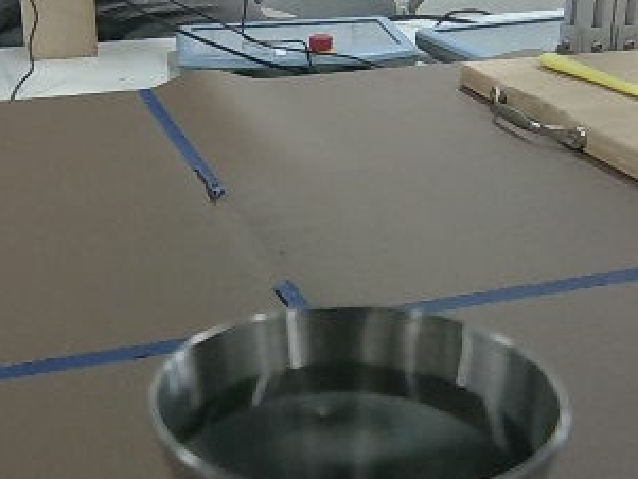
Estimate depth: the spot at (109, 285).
441 mm.
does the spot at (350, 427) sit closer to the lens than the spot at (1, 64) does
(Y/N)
Y.
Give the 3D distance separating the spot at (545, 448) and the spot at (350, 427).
45 mm.
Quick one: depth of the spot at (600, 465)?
325 mm.
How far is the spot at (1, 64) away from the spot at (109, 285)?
932 mm.
